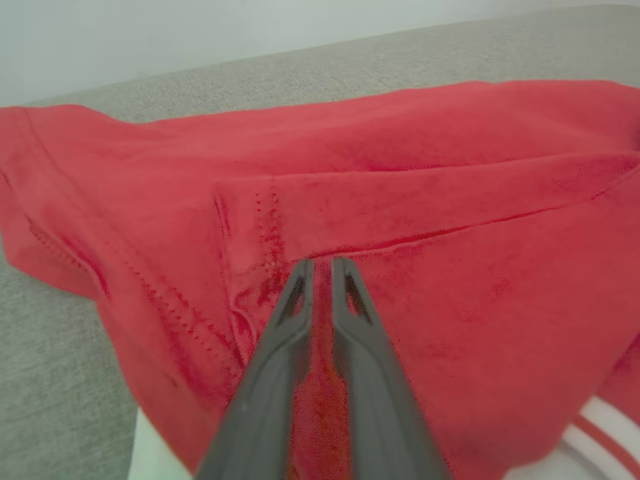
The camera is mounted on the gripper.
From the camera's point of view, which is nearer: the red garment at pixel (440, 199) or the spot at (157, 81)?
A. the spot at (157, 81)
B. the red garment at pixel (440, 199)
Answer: B.
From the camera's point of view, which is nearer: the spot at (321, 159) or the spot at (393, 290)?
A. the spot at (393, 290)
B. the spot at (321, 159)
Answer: A.
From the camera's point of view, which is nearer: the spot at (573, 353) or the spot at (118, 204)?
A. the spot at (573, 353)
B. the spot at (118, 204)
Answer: A.
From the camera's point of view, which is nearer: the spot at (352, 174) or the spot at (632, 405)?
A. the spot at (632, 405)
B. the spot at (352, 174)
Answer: A.
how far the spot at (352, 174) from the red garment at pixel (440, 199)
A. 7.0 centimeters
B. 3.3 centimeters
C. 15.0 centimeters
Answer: B.
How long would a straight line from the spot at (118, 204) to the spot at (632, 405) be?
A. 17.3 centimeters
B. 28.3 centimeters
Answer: A.
